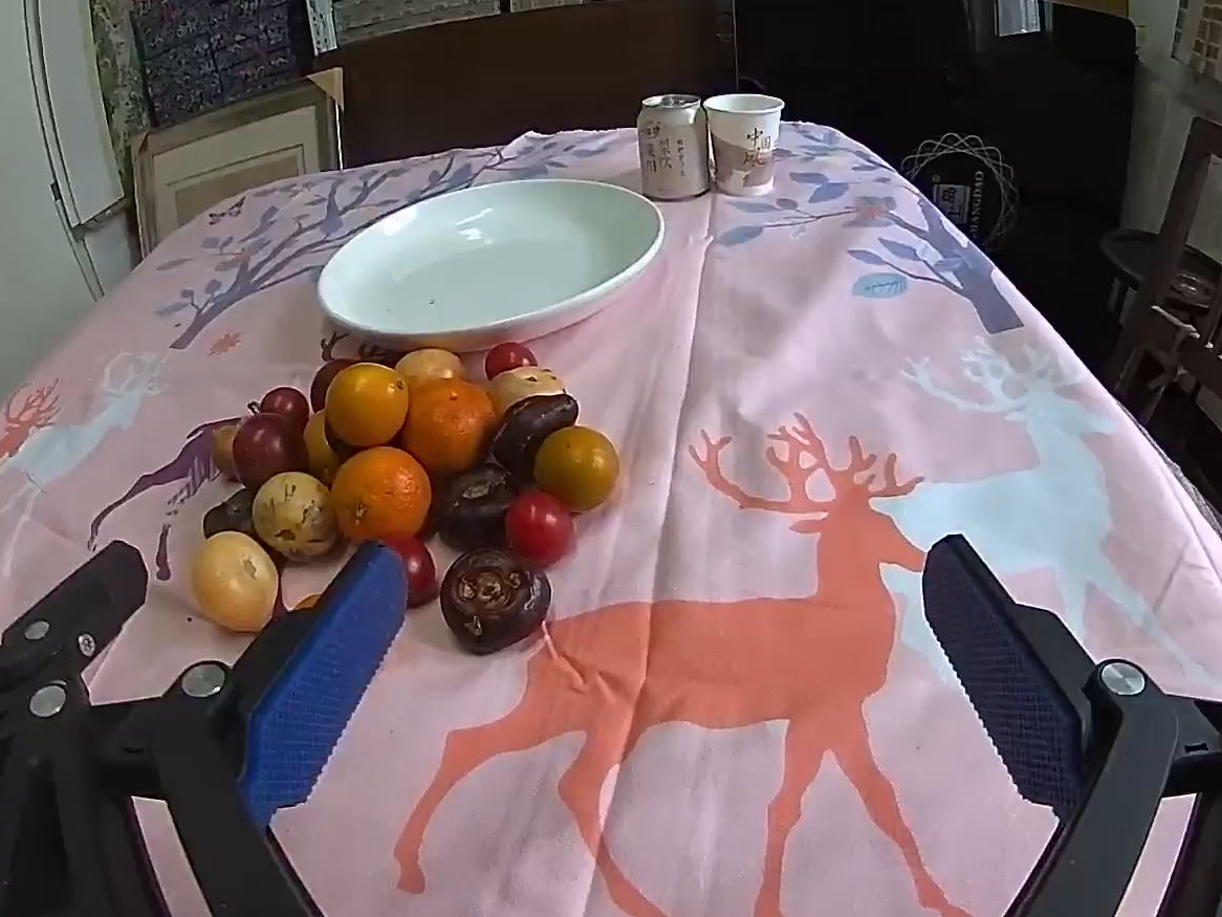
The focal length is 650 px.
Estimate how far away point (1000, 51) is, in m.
1.13
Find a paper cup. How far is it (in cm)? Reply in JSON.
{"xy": [742, 118], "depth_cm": 53.5}
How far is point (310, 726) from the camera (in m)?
0.07
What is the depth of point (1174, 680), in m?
0.17
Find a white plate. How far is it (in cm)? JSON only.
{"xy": [467, 269], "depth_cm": 48.1}
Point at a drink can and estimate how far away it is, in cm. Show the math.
Location: (672, 128)
Edge pixels: (639, 148), (708, 145)
Apparent size = sqrt((708 - 639)**2 + (148 - 145)**2) = 69 px
Real size ~ 6.3 cm
Distance = focal length * real size / apparent size = 650 * 6.3 / 69 = 59.3 cm
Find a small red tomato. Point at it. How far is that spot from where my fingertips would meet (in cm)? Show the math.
Where the fingertips would meet: pixel (672, 541), depth ~ 12.9 cm
Small red tomato: pixel (538, 520), depth ~ 24.8 cm
Forward = object depth - fingertip depth = 24.8 - 12.9 = 11.9 cm
Right of the fingertips ~ -5.2 cm
Down from the fingertips ~ 2.6 cm
Straight-line distance = sqrt(forward**2 + right**2 + down**2) = sqrt(11.9**2 + (-5.2)**2 + 2.6**2) = 13.2 cm
